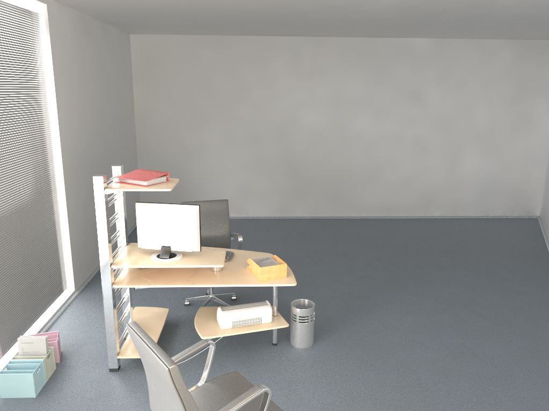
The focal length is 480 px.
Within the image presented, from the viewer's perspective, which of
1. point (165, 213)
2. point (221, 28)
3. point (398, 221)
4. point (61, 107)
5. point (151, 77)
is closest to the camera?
point (165, 213)

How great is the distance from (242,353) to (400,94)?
214 inches

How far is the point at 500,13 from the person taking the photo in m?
5.13

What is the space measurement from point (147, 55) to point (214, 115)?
4.56 feet

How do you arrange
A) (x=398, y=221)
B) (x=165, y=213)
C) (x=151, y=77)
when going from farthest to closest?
(x=398, y=221)
(x=151, y=77)
(x=165, y=213)

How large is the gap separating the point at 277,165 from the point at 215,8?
135 inches

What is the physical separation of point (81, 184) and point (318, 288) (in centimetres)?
290

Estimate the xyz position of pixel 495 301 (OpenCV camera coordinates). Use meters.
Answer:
(2.35, 1.02, 5.07)

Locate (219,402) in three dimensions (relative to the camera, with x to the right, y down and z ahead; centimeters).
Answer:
(-30, 106, 256)

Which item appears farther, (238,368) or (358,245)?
(358,245)

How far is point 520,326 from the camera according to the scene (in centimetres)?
453

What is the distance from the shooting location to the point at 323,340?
4244 millimetres

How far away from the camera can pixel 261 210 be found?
8.21m

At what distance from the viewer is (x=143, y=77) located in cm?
760

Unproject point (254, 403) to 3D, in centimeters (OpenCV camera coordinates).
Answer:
(-11, 106, 254)

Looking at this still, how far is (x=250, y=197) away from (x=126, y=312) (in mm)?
4239

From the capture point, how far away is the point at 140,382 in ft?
11.9

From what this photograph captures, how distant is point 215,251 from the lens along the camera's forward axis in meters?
3.88

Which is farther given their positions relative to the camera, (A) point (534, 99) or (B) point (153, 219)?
(A) point (534, 99)

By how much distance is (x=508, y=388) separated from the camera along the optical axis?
3585 mm

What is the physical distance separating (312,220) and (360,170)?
1184 mm

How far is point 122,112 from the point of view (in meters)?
6.98

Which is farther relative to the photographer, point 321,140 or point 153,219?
point 321,140
